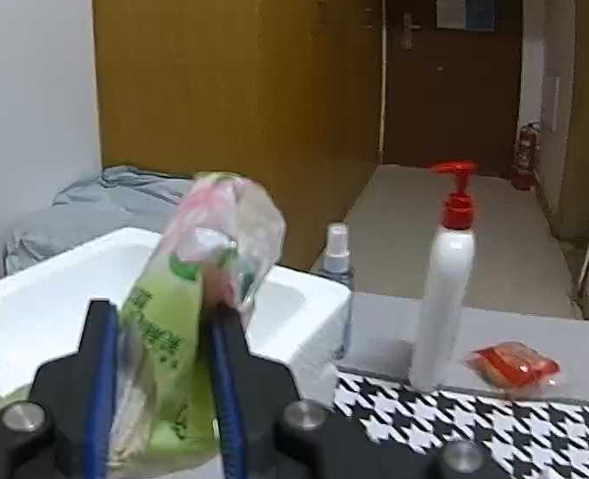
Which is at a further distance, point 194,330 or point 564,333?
point 564,333

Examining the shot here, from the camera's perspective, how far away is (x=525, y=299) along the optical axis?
7.043ft

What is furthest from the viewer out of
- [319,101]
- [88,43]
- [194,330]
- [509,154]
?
[509,154]

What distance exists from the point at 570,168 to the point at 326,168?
139.4 centimetres

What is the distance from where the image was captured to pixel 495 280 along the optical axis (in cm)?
231.4

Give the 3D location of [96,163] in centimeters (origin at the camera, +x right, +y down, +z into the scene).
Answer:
(-67.1, -25.5, 169.6)

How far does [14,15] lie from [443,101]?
3.161 metres

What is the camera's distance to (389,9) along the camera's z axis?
11.739 ft

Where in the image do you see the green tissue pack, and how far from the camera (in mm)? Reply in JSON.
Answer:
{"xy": [187, 335], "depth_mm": 105}

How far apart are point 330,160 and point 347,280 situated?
198.9cm

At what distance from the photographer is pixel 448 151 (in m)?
3.839

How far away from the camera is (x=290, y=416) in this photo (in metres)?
0.084

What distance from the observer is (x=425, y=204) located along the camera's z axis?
10.531 ft

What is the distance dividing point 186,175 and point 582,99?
2106 millimetres

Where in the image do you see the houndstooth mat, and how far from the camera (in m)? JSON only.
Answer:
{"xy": [549, 438], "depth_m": 0.394}

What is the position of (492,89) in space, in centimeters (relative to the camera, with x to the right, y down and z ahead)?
(149.4, -102.2, 357.0)

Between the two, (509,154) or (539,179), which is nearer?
(539,179)

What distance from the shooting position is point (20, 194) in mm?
1369

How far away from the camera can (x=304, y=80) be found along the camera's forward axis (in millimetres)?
1888
